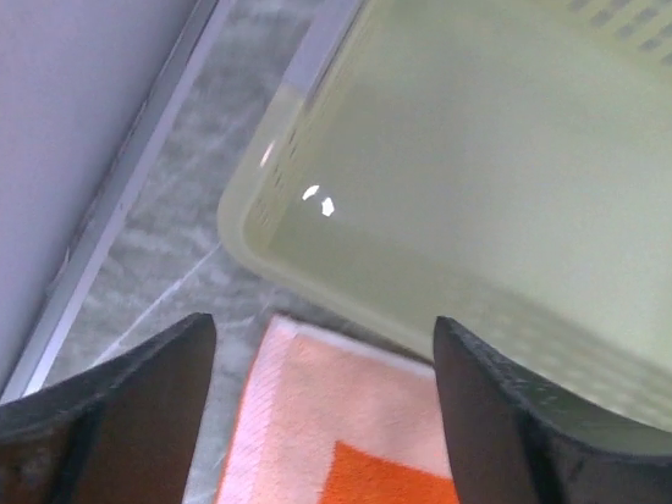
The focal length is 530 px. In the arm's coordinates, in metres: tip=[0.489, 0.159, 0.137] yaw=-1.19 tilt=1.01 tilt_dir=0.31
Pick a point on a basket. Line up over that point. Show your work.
Basket: pixel (560, 170)
Going straight down, the gripper lands at: (305, 327)
Offset right in the picture: about 0.139 m
Offset up in the picture: about 0.088 m
Picture right, in the arm's axes = (cos(yaw), sin(yaw)) = (cos(-1.19), sin(-1.19)) = (0.372, -0.928)
Picture up, in the arm's axes = (-sin(yaw), cos(yaw)) = (0.928, 0.372)
Move = offset right * picture right + offset up * picture up = 0.139 * (0.372, -0.928) + 0.088 * (0.928, 0.372) = (0.133, -0.096) m
Goal = tip + move = (0.489, 0.159) + (0.133, -0.096) = (0.622, 0.063) m
Distance to move = sqrt(0.133^2 + (-0.096)^2) = 0.164 m
Lined up before the move (within 0.02 m)? 0.164 >= 0.02, so no
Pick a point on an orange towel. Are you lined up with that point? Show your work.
Orange towel: pixel (336, 487)
Going straight down, the gripper lands at: (305, 327)
Offset right in the picture: about 0.018 m
Offset up in the picture: about -0.081 m
Picture right, in the arm's axes = (cos(yaw), sin(yaw)) = (cos(-1.19), sin(-1.19)) = (0.372, -0.928)
Picture up, in the arm's axes = (-sin(yaw), cos(yaw)) = (0.928, 0.372)
Move = offset right * picture right + offset up * picture up = 0.018 * (0.372, -0.928) + (-0.081) * (0.928, 0.372) = (-0.068, -0.047) m
Goal = tip + move = (0.489, 0.159) + (-0.068, -0.047) = (0.421, 0.112) m
Distance to move = sqrt((-0.068)^2 + (-0.047)^2) = 0.083 m
Lined up (within 0.02 m)? 0.083 >= 0.02, so no
